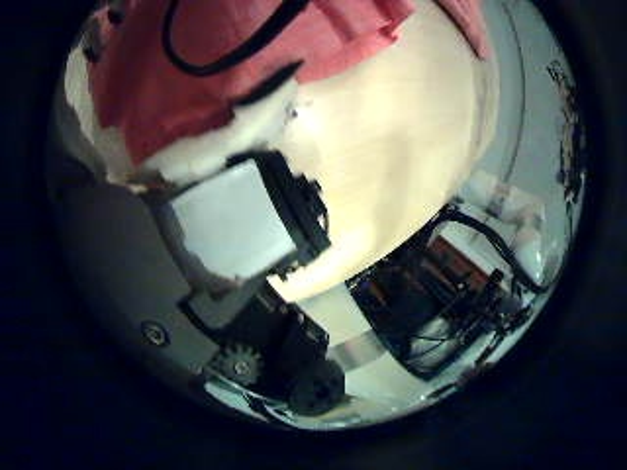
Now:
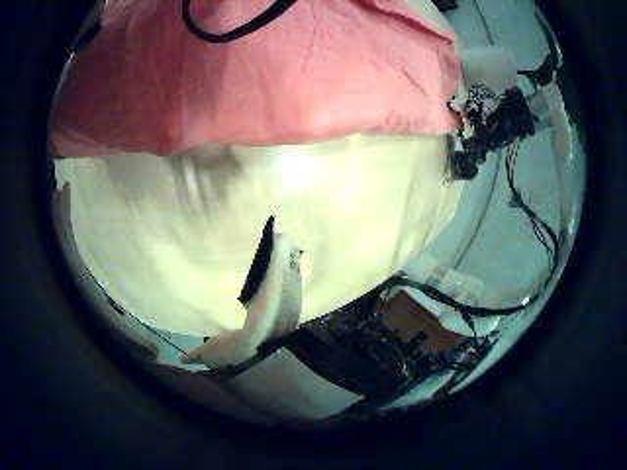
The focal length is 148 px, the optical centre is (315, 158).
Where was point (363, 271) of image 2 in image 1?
[438, 161]
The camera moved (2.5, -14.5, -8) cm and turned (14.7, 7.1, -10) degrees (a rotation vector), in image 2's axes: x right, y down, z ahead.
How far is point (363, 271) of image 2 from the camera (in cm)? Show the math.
In image 1: (438, 161)
Lens distortion: too large to triangulate
Depth: about 22.1 cm
